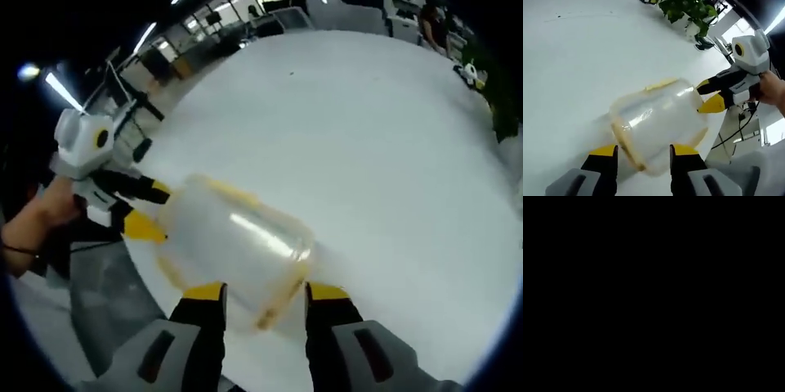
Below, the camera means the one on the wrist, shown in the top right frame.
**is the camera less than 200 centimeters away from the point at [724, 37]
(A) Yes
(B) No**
(B)

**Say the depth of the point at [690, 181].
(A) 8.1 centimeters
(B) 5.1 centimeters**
(B)

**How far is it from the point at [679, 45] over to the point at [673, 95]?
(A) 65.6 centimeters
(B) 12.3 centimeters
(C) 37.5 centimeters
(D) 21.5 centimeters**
(C)

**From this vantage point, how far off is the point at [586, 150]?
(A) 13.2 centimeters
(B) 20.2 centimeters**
(A)

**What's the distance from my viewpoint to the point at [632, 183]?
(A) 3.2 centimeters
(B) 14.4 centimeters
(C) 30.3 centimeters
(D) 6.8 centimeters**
(B)

